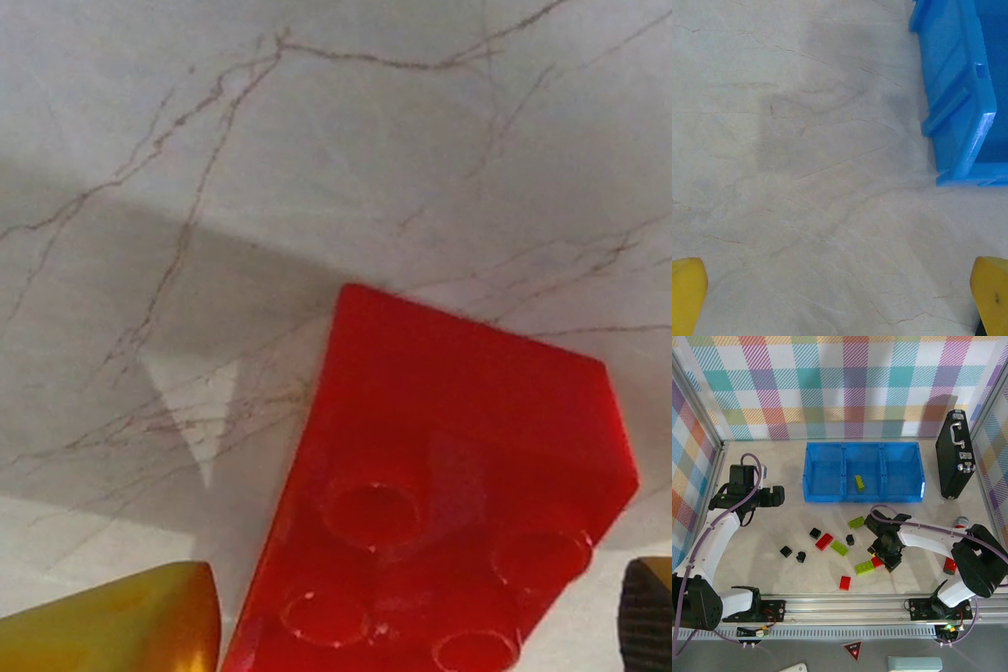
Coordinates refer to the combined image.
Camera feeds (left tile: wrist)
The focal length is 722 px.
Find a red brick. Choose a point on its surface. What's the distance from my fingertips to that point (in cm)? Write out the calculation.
Where the fingertips would meet: pixel (420, 598), depth ≈ 9.3 cm
Red brick: pixel (445, 517), depth ≈ 6.8 cm
Ahead = object depth - fingertip depth = 6.8 - 9.3 = -2.5 cm
Right of the fingertips ≈ 0.2 cm
Down from the fingertips ≈ -1.7 cm
Distance = √(ahead² + right² + down²) = √((-2.5)² + 0.2² + (-1.7)²) = 3.0 cm
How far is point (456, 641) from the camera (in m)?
0.07
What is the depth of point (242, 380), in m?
0.09
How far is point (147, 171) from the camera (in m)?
0.07
